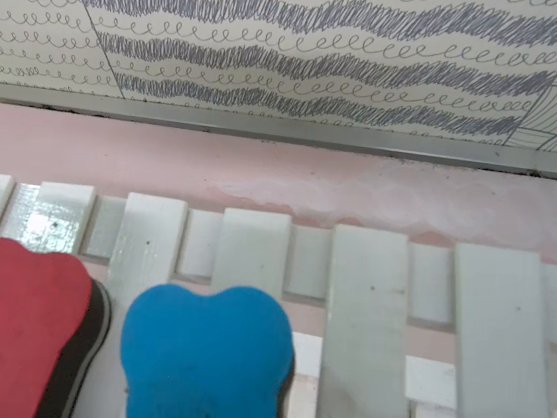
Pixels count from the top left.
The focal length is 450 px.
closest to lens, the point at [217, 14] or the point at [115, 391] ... the point at [115, 391]
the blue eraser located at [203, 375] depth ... 3.5 in
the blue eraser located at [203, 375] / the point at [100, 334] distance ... 1.5 in
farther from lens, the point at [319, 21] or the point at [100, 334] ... the point at [319, 21]
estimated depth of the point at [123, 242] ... 5.0 in
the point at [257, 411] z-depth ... 3.4 in
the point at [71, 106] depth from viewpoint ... 19.9 in
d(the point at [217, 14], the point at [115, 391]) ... 13.9 in
